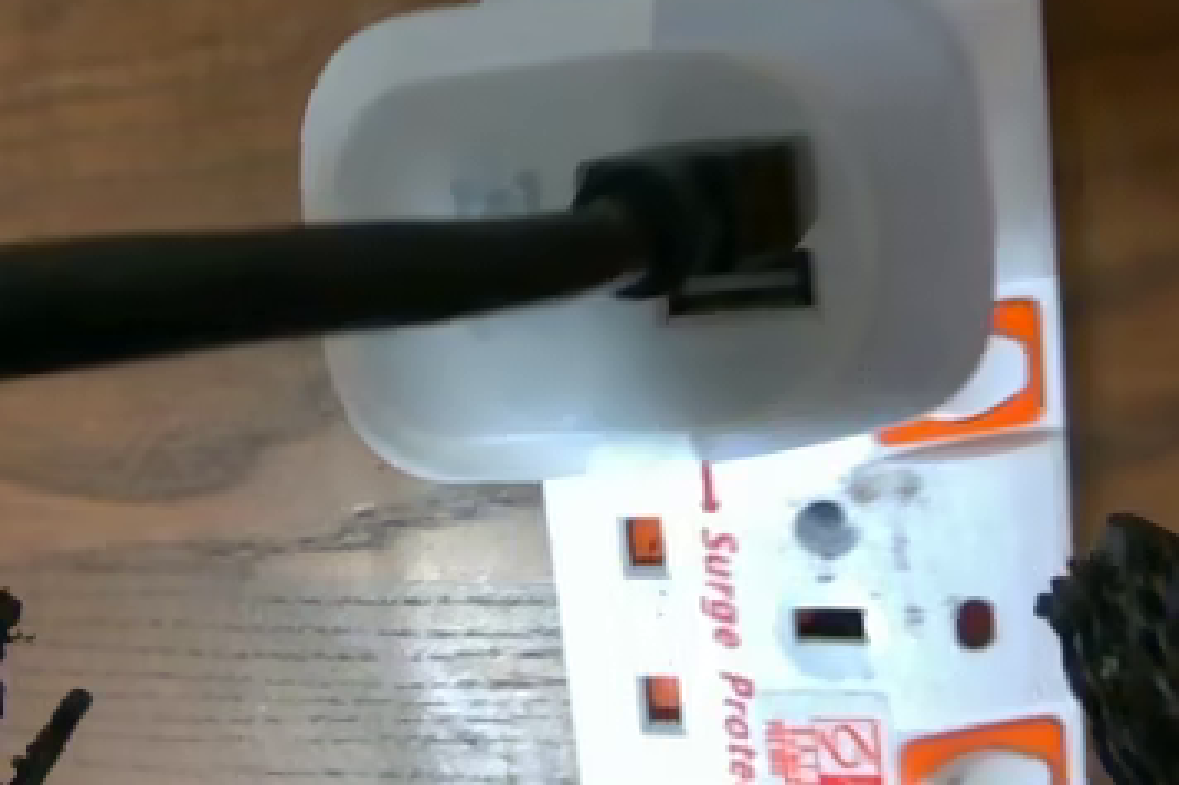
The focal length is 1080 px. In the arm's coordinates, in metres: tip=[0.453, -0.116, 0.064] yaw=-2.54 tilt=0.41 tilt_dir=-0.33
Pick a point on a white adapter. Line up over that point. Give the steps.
White adapter: at (687, 385)
Where the gripper would land: (586, 488)
Gap right in the image ≈ 0.015 m
Gap up in the image ≈ 0.022 m
Image right, in the arm's axes = (cos(yaw), sin(yaw)) = (cos(-2.54), sin(-2.54)) = (-0.824, -0.566)
Image up, in the arm's axes = (-sin(yaw), cos(yaw)) = (0.566, -0.824)
Move = gap right * image right + gap up * image up = 0.015 * (-0.824, -0.566) + 0.022 * (0.566, -0.824) = (0.000, -0.027) m
New position = tip + move = (0.453, -0.116) + (0.000, -0.027) = (0.453, -0.143) m
Length of the move = sqrt(0.000^2 + (-0.027)^2) = 0.027 m
Lined up already (within 0.02 m)? 0.027 >= 0.02, so no
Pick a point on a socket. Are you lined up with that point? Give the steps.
Socket: at (899, 627)
Where the gripper would land: (586, 488)
Gap right in the image ≈ 0.040 m
Gap up in the image ≈ -0.014 m
Image right, in the arm's axes = (cos(yaw), sin(yaw)) = (cos(-2.54), sin(-2.54)) = (-0.824, -0.566)
Image up, in the arm's axes = (-sin(yaw), cos(yaw)) = (0.566, -0.824)
Move = gap right * image right + gap up * image up = 0.040 * (-0.824, -0.566) + (-0.014) * (0.566, -0.824) = (-0.041, -0.011) m
New position = tip + move = (0.453, -0.116) + (-0.041, -0.011) = (0.412, -0.127) m
Length of the move = sqrt((-0.041)^2 + (-0.011)^2) = 0.042 m
Lined up (within 0.02 m)? 0.042 >= 0.02, so no
